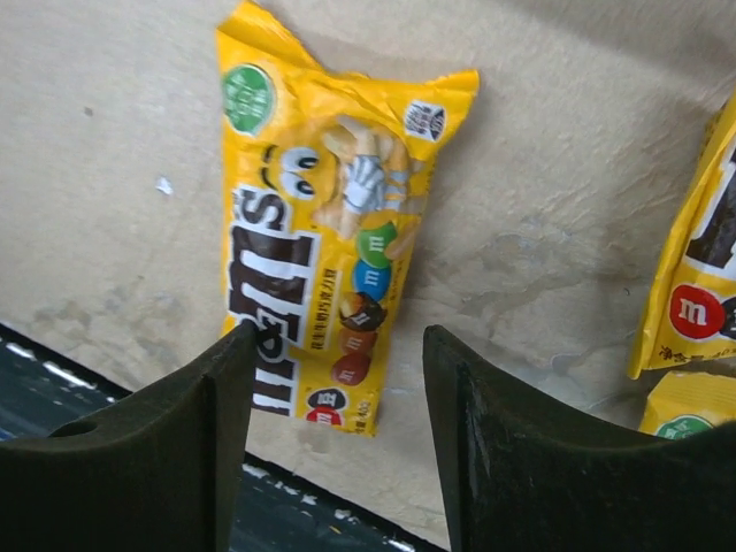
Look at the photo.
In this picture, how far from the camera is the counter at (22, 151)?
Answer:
Maybe 16.2 centimetres.
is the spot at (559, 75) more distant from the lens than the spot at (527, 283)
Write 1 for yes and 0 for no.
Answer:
0
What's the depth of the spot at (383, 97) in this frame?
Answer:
The depth is 11.4 centimetres.
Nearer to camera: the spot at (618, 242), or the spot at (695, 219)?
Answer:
Closer: the spot at (695, 219)
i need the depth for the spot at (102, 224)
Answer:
Its depth is about 16.8 centimetres.
